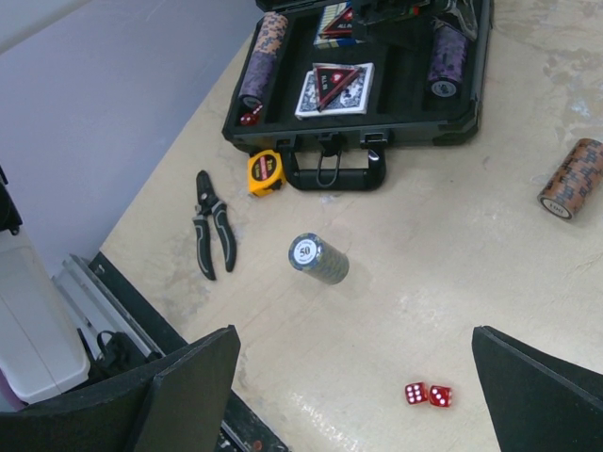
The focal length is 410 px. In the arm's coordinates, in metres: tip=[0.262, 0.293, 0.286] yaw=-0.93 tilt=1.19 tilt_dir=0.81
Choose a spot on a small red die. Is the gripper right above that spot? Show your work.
Small red die: at (414, 390)
Where the gripper would land: (472, 381)
Gap right in the picture ≈ -0.052 m
Gap up in the picture ≈ -0.006 m
Picture right, in the arm's axes = (cos(yaw), sin(yaw)) = (cos(-0.93), sin(-0.93)) = (0.598, -0.802)
Picture up, in the arm's axes = (-sin(yaw), cos(yaw)) = (0.802, 0.598)
Move = gap right · picture right + gap up · picture up = -0.052 · (0.598, -0.802) + (-0.006) · (0.802, 0.598) = (-0.036, 0.038) m
Goal = tip + move = (0.262, 0.293) + (-0.036, 0.038) = (0.226, 0.331) m
Distance to move = √((-0.036)² + 0.038²) = 0.052 m
Lined up (within 0.02 m)? 0.052 ≥ 0.02, so no
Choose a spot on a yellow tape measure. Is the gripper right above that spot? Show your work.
Yellow tape measure: at (267, 171)
Where the gripper would land: (472, 381)
Gap right in the picture ≈ -0.228 m
Gap up in the picture ≈ 0.267 m
Picture right, in the arm's axes = (cos(yaw), sin(yaw)) = (cos(-0.93), sin(-0.93)) = (0.598, -0.802)
Picture up, in the arm's axes = (-sin(yaw), cos(yaw)) = (0.802, 0.598)
Move = gap right · picture right + gap up · picture up = -0.228 · (0.598, -0.802) + 0.267 · (0.802, 0.598) = (0.078, 0.343) m
Goal = tip + move = (0.262, 0.293) + (0.078, 0.343) = (0.340, 0.636) m
Distance to move = √(0.078² + 0.343²) = 0.352 m
Lined up (within 0.02 m)? 0.352 ≥ 0.02, so no
